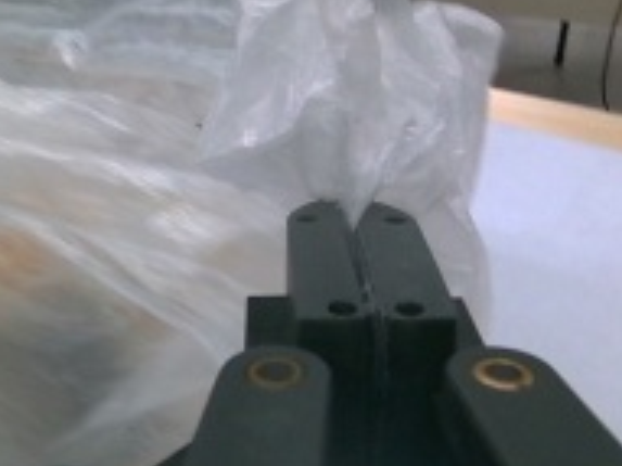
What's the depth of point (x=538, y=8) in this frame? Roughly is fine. 1.54 metres
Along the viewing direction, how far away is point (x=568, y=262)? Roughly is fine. 0.35 metres
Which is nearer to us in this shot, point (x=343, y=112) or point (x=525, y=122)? Point (x=343, y=112)
